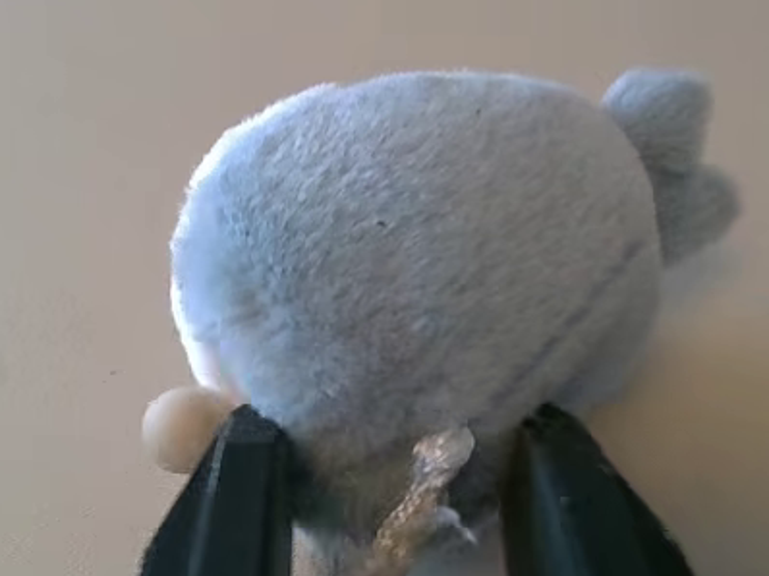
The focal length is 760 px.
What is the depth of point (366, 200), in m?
0.10
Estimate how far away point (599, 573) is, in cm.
7.7
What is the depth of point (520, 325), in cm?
10.3
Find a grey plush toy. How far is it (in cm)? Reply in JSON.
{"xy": [412, 259], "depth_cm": 10.2}
